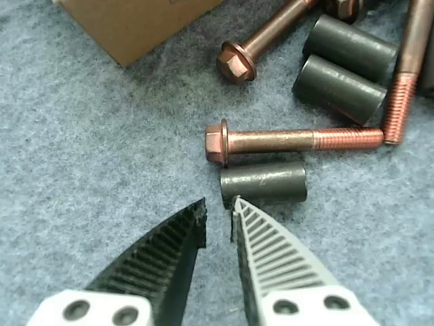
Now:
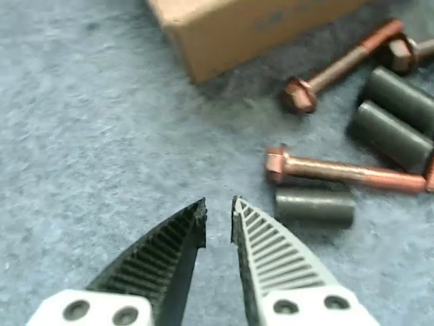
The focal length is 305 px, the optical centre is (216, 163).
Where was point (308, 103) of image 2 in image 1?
[246, 69]
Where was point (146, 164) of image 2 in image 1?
[79, 167]
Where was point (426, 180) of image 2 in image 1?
[384, 132]
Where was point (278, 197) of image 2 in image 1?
[222, 179]
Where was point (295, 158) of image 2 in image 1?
[237, 133]
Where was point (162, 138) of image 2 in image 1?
[92, 136]
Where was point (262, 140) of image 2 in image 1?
[202, 119]
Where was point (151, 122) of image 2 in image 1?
[77, 120]
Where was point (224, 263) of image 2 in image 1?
hidden
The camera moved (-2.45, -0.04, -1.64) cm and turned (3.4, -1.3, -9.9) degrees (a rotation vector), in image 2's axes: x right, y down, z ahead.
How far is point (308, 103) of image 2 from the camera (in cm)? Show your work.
Same point in image 1: (246, 69)
Lens distortion: small
Without the rotation = (246, 69) rotated by (-3.4, 1.3, 9.9) degrees = (266, 95)
Disparity in x = 266 - 308 = -42 px
Pixels from centre = 266 - 216 = 50 px
Depth = (focal length * move right - pixels from centre * move ahead) / disparity = (305 * (-2.45) - 50 * (-1.64)) / (-42) = (-747.25 - (-82)) / (-42) = -665.25 / (-42) = 15.8 cm
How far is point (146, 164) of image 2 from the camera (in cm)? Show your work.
Same point in image 1: (79, 167)
Lens distortion: small
Without the rotation = (79, 167) rotated by (-3.4, 1.3, 9.9) degrees = (87, 162)
Disparity in x = 87 - 146 = -59 px
Pixels from centre = 87 - 216 = -129 px
Depth = (focal length * move right - pixels from centre * move ahead) / disparity = (305 * (-2.45) - (-129) * (-1.64)) / (-59) = (-747.25 - 211.56) / (-59) = -958.81 / (-59) = 16.3 cm
